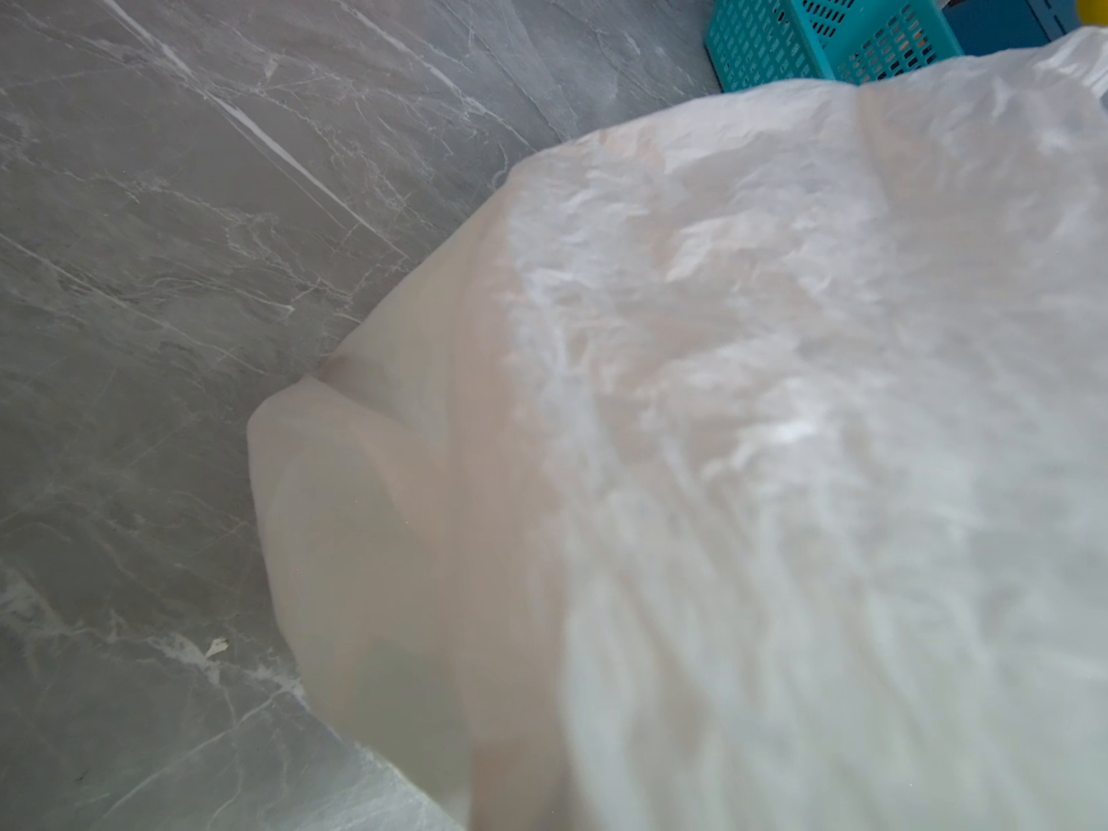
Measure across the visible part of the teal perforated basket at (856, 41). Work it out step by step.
True size: about 26.1 cm
Edge pixels: (707, 46), (958, 46)
Size in pixels = 958 - 707 = 251 px
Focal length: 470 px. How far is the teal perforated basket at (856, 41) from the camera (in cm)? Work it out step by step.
Depth = focal length * true size / size in pixels = 470 * 26.1 / 251 = 48.9 cm
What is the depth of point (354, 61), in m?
0.31
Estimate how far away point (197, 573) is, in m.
0.20
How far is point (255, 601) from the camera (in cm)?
20.8
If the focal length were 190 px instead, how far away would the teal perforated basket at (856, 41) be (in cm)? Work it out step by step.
Depth = focal length * true size / size in pixels = 190 * 26.1 / 251 = 19.8 cm
